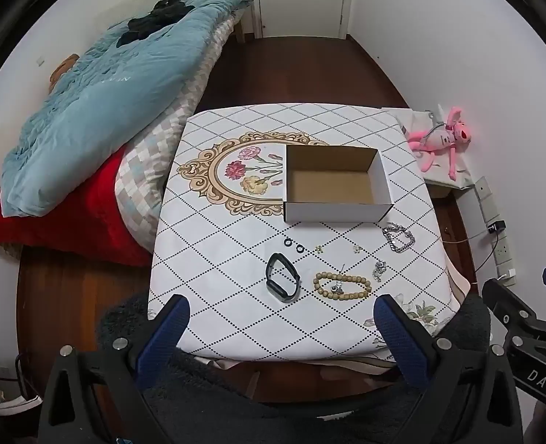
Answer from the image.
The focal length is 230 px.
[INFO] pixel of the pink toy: x=442, y=139
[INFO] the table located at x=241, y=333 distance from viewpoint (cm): 32.1
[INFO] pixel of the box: x=336, y=181
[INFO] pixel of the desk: x=213, y=259
